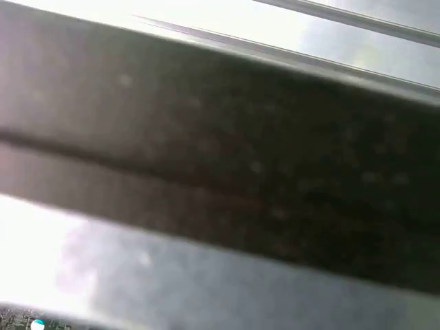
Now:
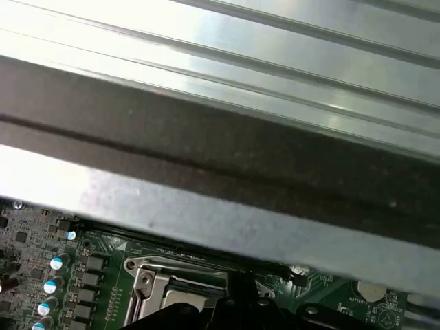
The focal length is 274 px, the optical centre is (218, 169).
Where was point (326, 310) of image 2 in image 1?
on the gripper
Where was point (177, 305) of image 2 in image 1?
on the gripper
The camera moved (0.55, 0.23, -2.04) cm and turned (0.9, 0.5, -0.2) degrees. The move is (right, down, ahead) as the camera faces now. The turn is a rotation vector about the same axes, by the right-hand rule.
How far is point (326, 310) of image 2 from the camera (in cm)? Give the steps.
Match in image 1: it moves with the camera, so can't triangulate
Estimated depth ≈ 10.2 cm
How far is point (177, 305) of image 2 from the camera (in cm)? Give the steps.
Match in image 1: it moves with the camera, so can't triangulate
Estimated depth ≈ 10.2 cm
